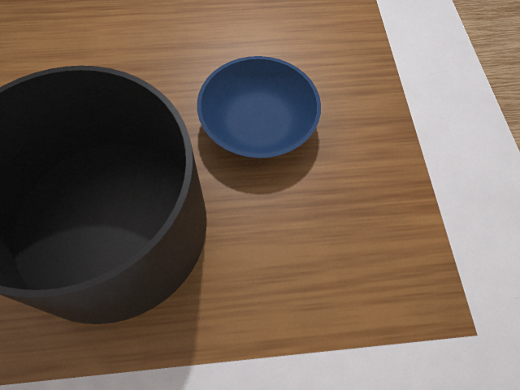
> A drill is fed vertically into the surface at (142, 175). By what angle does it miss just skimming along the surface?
about 90°
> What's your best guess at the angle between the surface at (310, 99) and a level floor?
about 58°
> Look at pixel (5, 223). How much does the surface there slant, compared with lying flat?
about 90°
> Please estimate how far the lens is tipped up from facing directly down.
about 25°
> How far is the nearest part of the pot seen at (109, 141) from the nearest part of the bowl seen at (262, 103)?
about 0.023 metres
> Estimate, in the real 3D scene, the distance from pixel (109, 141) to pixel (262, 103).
about 0.120 metres
